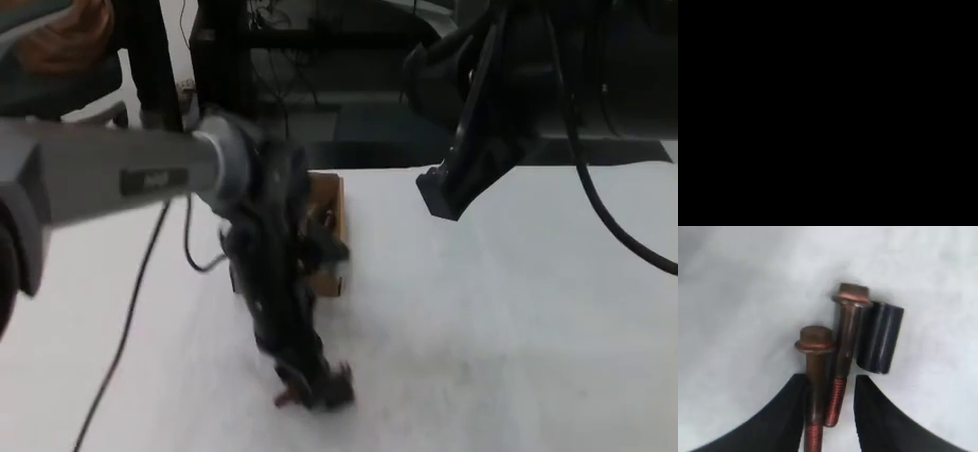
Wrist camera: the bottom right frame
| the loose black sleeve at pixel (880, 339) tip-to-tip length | 3.2 cm |
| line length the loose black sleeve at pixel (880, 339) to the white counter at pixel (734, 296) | 6.6 cm |
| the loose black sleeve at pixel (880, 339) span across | 1.6 cm |
